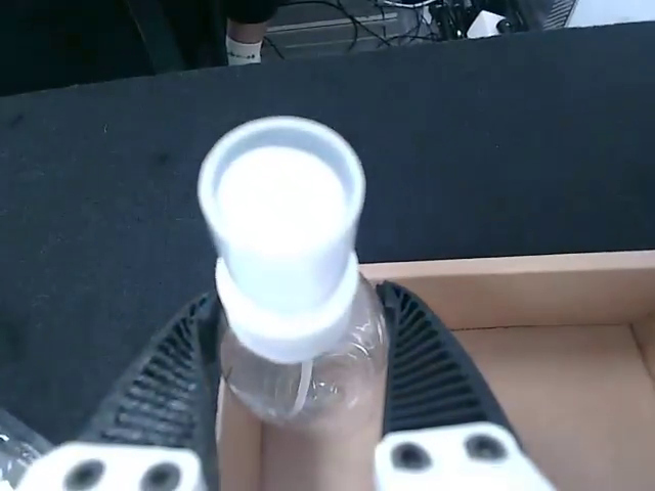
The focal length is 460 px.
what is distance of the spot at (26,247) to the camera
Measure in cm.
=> 23
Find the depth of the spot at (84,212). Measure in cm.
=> 24
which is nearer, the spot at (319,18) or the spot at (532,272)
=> spot at (532,272)
